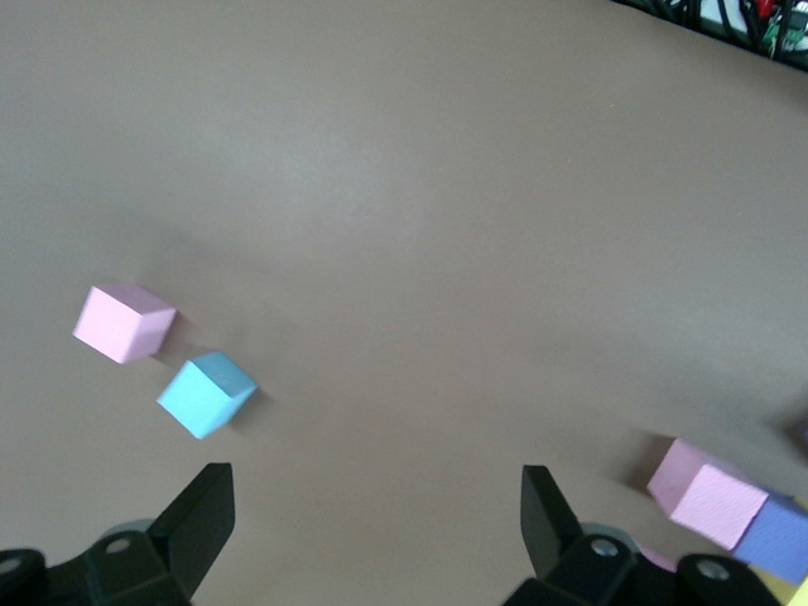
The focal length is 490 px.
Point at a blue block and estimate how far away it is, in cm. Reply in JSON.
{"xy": [208, 390], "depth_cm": 49.9}
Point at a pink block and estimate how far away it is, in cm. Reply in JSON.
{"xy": [124, 321], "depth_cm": 50.4}
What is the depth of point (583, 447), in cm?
51.1
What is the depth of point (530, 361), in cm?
51.0
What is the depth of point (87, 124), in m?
0.553
